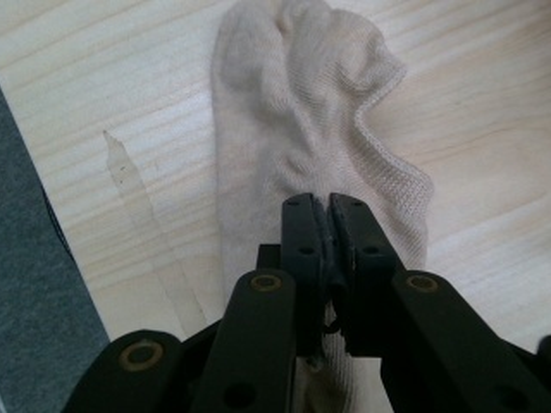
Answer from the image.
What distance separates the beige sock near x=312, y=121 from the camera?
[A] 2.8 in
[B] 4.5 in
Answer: [B] 4.5 in
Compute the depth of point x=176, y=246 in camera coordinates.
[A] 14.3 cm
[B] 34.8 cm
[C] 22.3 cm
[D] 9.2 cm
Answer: [A] 14.3 cm
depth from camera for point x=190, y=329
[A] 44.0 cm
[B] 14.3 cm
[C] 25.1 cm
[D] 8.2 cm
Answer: [B] 14.3 cm
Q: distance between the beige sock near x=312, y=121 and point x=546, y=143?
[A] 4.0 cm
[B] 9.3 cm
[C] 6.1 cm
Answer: [B] 9.3 cm
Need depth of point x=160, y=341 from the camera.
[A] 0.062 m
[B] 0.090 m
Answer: [A] 0.062 m
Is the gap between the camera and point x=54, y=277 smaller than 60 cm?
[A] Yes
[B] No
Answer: [B] No
